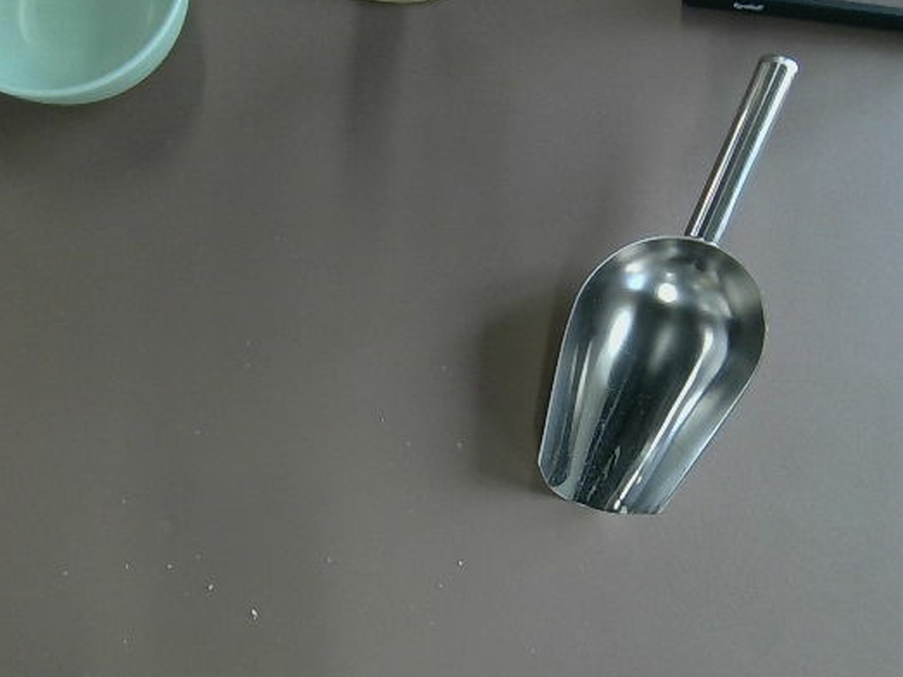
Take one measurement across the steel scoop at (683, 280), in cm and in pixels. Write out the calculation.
Real size ≈ 22.1 cm
Edge pixels: (607, 510), (746, 92)
Apparent size = √((746 − 607)² + (510 − 92)²) = 441 px
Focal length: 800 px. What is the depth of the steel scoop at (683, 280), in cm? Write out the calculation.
Distance from the camera = focal length × real size ÷ apparent size = 800 × 22.1 ÷ 441 = 40.1 cm
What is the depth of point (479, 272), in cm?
43.6
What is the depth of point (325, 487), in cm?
43.2
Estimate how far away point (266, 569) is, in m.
0.431
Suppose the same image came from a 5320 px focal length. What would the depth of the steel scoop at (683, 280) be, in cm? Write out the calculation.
Distance from the camera = focal length × real size ÷ apparent size = 5320 × 22.1 ÷ 441 = 266.6 cm
